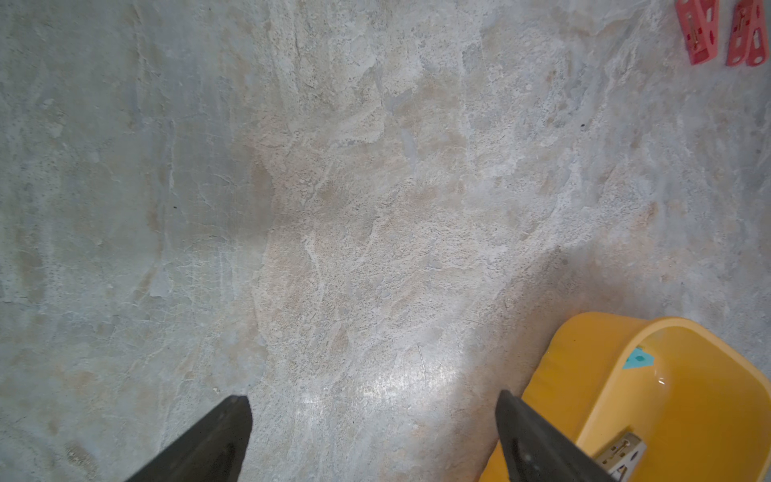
> Along the gripper's pointing direction, how far is the fingertip plane from the red clothespin at column 692, row 14?
About 9.2 in, forward only.
> Lining up with the red clothespin at column 692, row 14 — what's the left/right and up/down move for the gripper?
Roughly 10.8 in to the right and 6.0 in up.
